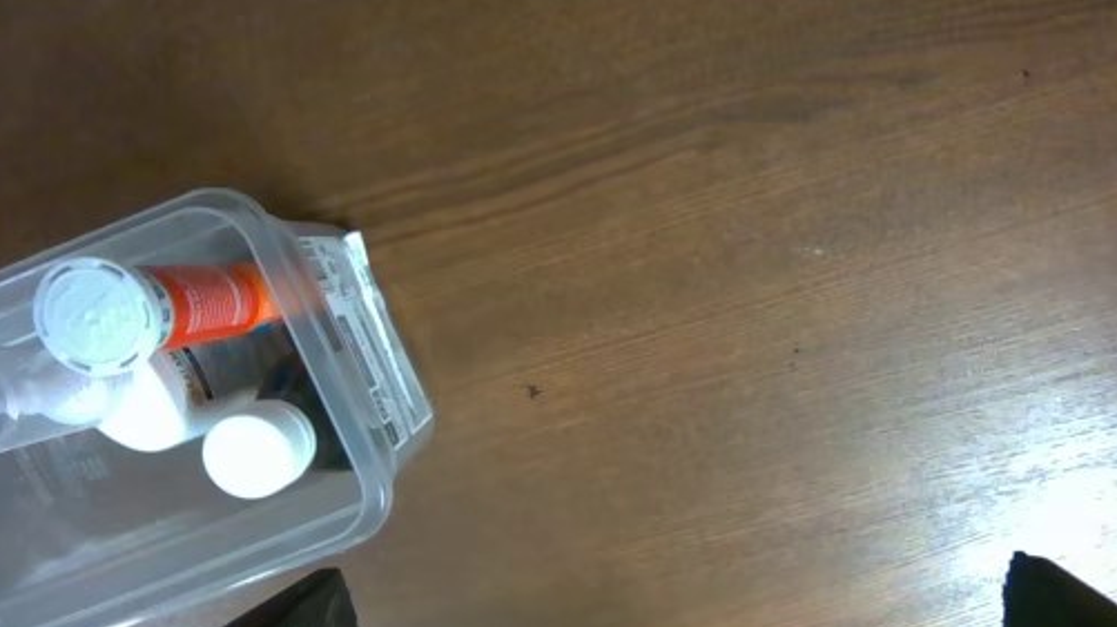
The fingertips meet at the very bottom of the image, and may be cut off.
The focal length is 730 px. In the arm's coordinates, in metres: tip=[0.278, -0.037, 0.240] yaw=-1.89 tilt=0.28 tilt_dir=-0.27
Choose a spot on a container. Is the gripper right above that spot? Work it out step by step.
Container: pixel (99, 536)
Where the gripper would land: (658, 337)
Offset right in the image ≈ -0.287 m
Offset up in the image ≈ -0.106 m
Image right, in the arm's axes = (cos(yaw), sin(yaw)) = (cos(-1.89), sin(-1.89)) = (-0.314, -0.949)
Image up, in the arm's axes = (-sin(yaw), cos(yaw)) = (0.949, -0.314)
Move = offset right × image right + offset up × image up = -0.287 × (-0.314, -0.949) + (-0.106) × (0.949, -0.314) = (-0.010, 0.306) m
New position = tip + move = (0.278, -0.037) + (-0.010, 0.306) = (0.268, 0.269) m
Distance to move = √((-0.010)² + 0.306²) = 0.306 m
Lined up (within 0.02 m)? 0.306 ≥ 0.02, so no
